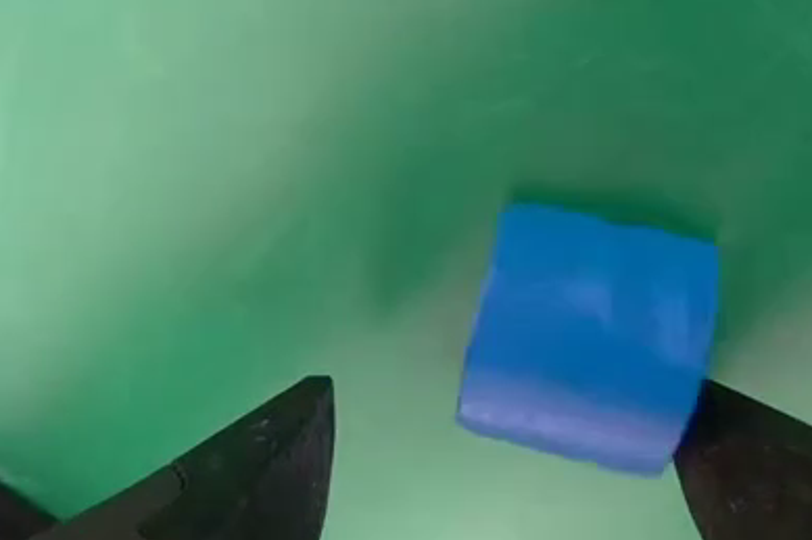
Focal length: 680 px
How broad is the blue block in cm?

Approximately 2.8 cm.

